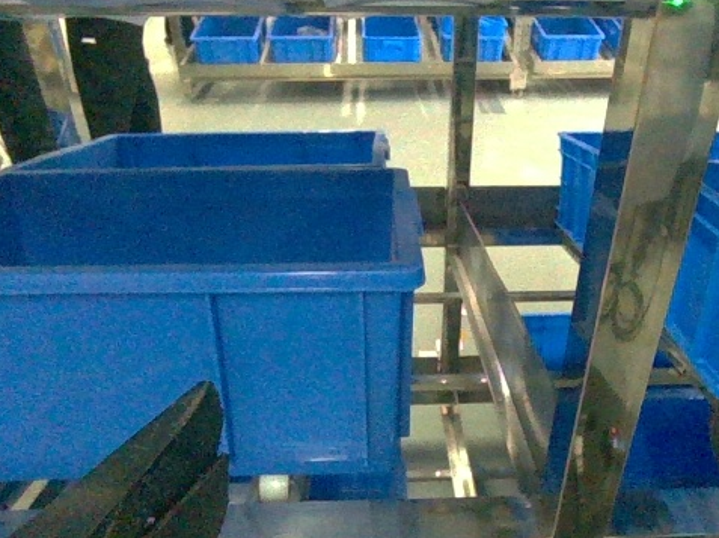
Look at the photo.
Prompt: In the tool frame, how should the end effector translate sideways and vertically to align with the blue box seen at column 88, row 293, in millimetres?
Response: left by 219 millimetres, down by 146 millimetres

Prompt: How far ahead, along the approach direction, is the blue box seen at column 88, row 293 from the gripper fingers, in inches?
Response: 9.6 inches

